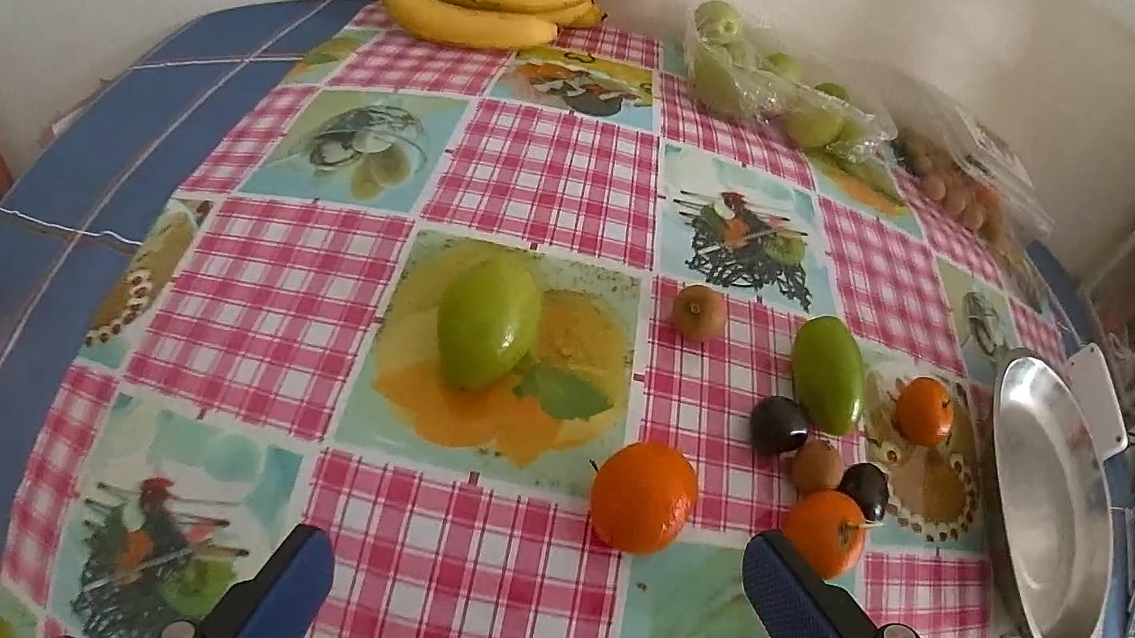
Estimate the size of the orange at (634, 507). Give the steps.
Actual size ≈ 3.8 cm
Endpoints: (611, 546), (671, 447)
Apparent size = √((671 − 611)² + (546 − 447)²) = 116 px
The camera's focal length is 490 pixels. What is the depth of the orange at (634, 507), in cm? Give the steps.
Distance = focal length × actual size / apparent size = 490 × 3.8 / 116 = 16.1 cm
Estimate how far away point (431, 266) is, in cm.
22.2
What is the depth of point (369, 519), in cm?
16.8
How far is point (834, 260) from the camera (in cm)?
26.4
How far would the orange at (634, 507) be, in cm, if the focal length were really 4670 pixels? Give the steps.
Distance = focal length × actual size / apparent size = 4670 × 3.8 / 116 = 153.0 cm
